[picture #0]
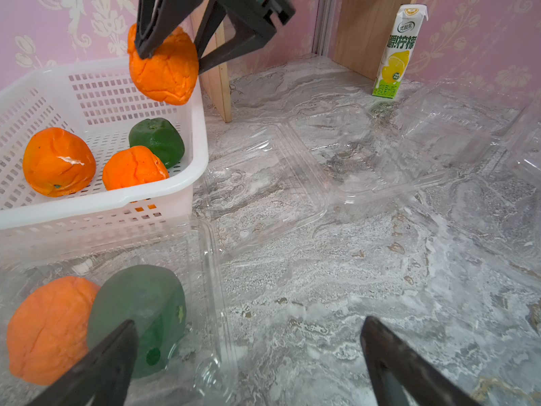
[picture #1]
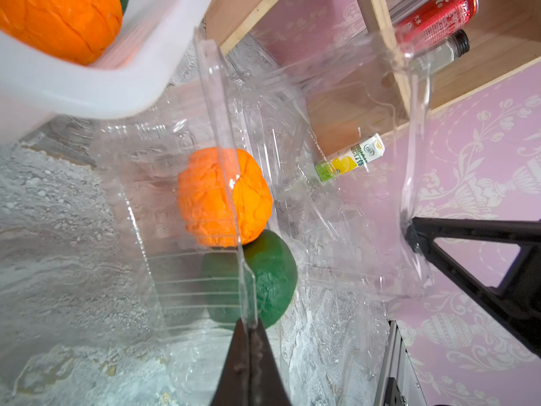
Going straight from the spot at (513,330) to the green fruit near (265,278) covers 14.1 cm.
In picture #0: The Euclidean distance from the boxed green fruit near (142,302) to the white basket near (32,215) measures 9.3 cm.
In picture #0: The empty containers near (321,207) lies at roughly 29.6 cm from the camera.
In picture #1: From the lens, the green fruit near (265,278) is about 14.0 cm away.
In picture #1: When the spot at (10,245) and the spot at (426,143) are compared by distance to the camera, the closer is the spot at (10,245).
